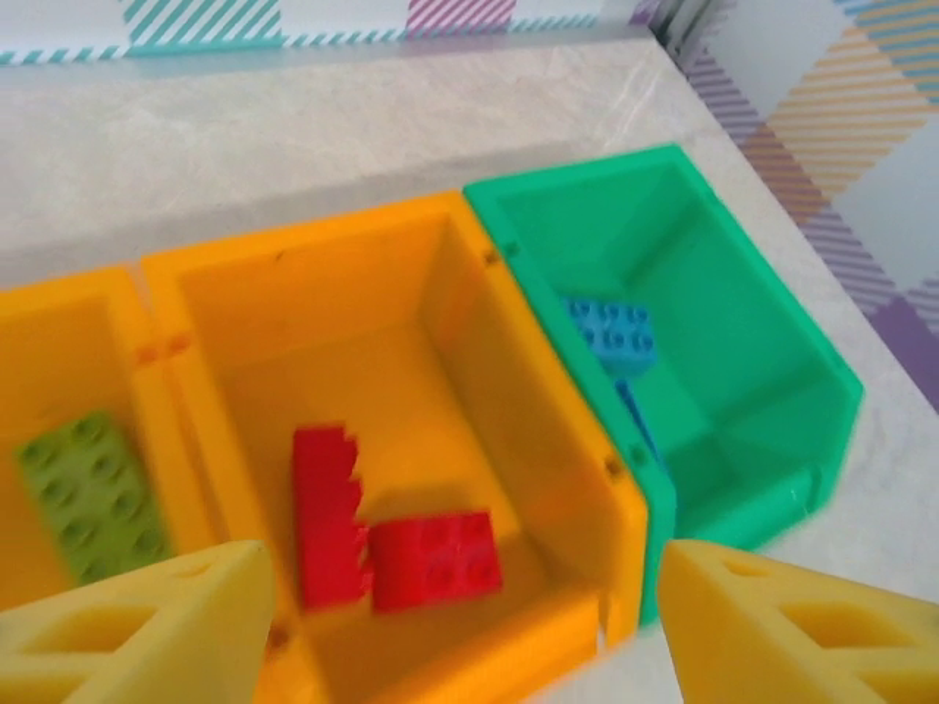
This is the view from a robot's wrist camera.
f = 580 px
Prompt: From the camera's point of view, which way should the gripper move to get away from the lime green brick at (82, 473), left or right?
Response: right

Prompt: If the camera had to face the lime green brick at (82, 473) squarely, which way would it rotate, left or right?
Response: left

